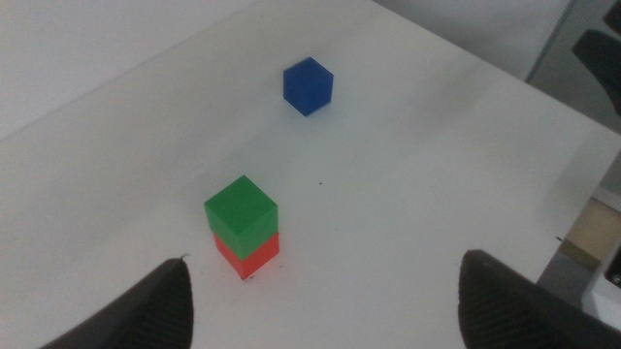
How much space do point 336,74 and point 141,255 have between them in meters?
0.378

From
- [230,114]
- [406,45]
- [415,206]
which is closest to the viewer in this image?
[415,206]

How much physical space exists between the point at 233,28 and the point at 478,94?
1.325 feet

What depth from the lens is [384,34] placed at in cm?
72.9

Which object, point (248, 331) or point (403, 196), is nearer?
point (248, 331)

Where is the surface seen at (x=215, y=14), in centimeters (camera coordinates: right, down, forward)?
(-16.3, -26.8, 72.6)

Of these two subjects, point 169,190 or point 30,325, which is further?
point 169,190

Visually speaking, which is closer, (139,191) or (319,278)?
(319,278)

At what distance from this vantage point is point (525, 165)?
1.901 feet

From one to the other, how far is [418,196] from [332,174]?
0.111 meters

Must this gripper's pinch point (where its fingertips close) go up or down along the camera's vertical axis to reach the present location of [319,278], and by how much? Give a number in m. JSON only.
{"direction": "down", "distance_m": 0.083}

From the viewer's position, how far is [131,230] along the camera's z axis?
19.94 inches

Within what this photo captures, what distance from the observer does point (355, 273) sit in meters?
0.483

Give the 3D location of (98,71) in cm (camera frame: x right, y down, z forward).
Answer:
(-30.9, -15.1, 62.9)

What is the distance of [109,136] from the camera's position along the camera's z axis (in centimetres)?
58.8

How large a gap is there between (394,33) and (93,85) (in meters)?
0.473

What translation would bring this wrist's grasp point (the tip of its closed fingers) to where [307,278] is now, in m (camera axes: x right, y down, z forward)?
(-0.012, 0.083, 0.360)

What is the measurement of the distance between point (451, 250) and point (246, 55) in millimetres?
423

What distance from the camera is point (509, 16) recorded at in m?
0.752

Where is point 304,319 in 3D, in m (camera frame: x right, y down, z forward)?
(-0.011, 0.147, 0.452)

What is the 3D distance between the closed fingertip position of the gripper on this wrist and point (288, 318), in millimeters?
355

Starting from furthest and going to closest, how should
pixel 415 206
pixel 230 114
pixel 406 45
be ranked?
1. pixel 406 45
2. pixel 230 114
3. pixel 415 206

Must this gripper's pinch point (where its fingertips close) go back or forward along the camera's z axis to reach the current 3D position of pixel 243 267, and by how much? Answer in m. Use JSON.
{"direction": "forward", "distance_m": 0.336}

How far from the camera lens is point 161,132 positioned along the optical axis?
59.4 cm

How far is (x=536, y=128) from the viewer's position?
2.025 ft

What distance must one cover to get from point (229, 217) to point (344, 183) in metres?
0.185

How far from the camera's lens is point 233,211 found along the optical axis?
418 millimetres
